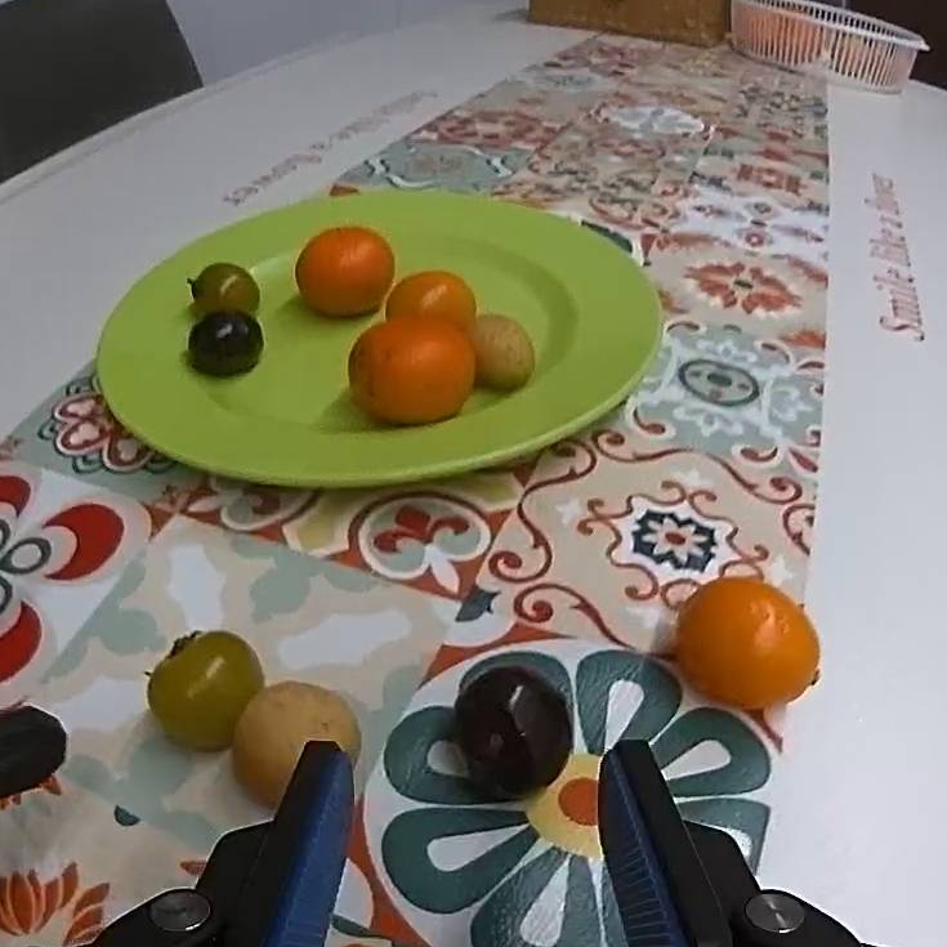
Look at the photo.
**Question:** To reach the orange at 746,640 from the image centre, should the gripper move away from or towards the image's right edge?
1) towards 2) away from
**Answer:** 1

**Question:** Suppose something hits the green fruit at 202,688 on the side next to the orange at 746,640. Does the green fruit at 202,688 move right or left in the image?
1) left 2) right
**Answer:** 1

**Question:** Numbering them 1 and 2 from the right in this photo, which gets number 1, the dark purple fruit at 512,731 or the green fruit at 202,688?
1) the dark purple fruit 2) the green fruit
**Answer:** 1

